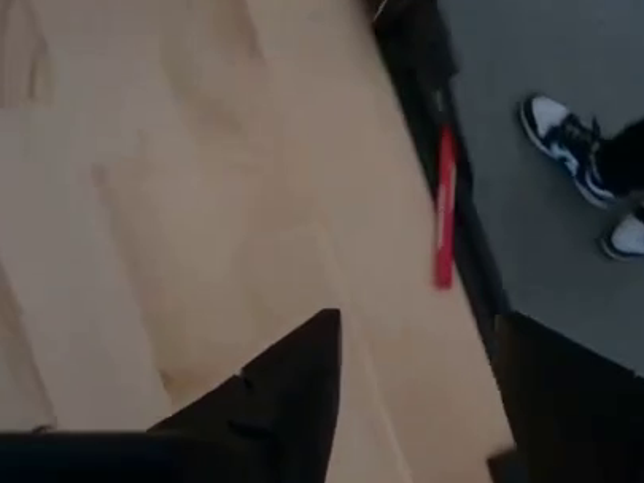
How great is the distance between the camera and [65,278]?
0.243 meters

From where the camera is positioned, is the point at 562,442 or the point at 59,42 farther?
the point at 59,42

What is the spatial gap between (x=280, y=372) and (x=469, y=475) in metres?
0.222

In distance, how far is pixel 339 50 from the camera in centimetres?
27.0

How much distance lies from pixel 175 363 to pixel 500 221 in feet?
2.202

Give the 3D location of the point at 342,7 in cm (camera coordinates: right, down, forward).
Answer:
(1.1, -12.3, 27.2)

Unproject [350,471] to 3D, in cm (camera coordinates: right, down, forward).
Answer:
(1.4, 11.2, 25.0)

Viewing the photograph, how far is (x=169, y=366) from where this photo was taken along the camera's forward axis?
0.245 metres

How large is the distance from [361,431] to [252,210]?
4.77 inches

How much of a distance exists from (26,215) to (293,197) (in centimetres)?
11.9

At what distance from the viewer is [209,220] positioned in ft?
0.831

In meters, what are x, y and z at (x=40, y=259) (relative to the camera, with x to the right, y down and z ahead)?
(-0.124, 0.008, 0.243)

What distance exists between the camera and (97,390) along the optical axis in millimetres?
240

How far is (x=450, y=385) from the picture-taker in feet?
0.853

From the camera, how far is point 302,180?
10.27 inches

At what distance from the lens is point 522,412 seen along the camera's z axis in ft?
0.282

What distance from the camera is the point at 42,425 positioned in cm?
23.6

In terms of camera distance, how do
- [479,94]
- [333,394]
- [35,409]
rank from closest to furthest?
[333,394] → [35,409] → [479,94]

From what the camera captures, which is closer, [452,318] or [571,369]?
[571,369]

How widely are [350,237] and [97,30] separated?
0.507 feet

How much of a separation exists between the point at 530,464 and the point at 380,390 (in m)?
0.175

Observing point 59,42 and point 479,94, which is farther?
point 479,94

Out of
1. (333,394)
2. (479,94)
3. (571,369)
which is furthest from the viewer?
(479,94)
